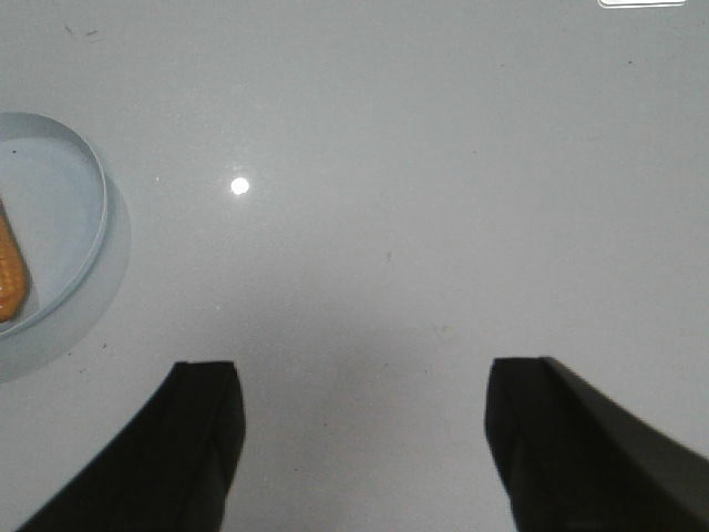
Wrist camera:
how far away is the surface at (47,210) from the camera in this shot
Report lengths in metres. 0.411
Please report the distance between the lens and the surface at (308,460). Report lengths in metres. 0.333
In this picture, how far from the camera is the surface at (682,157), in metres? 0.401
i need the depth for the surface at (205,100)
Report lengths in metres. 0.444
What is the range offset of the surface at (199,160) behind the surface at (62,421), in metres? 0.072
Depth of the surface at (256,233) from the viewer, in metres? 0.395
